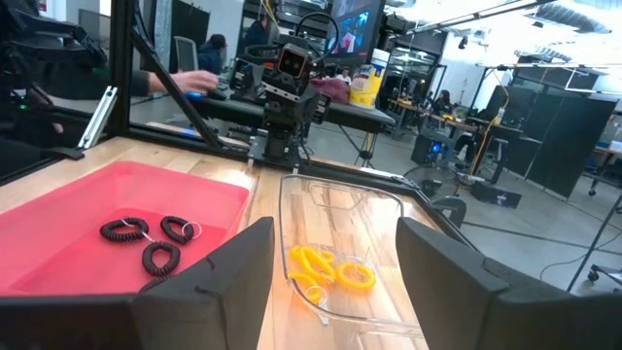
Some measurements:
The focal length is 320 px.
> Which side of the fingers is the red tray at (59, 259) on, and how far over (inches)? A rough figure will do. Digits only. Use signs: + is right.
-11
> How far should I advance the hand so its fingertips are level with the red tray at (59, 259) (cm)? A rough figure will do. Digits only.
18
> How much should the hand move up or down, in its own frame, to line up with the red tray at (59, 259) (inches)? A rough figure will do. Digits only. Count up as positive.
-5
